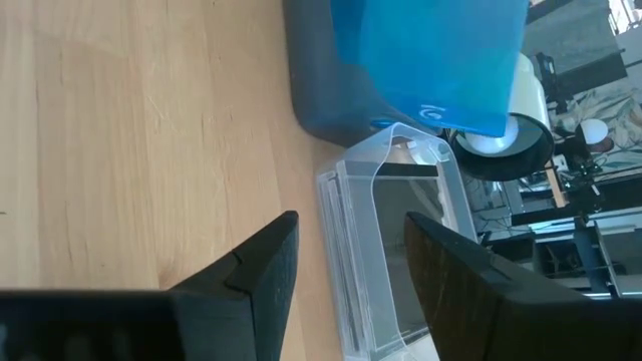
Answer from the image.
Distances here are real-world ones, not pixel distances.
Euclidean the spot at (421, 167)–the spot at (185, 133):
227 mm
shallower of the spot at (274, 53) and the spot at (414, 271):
the spot at (414, 271)
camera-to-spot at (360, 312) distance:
251 mm
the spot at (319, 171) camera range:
292 mm
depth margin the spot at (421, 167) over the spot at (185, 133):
128 mm
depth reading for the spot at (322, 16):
279 mm
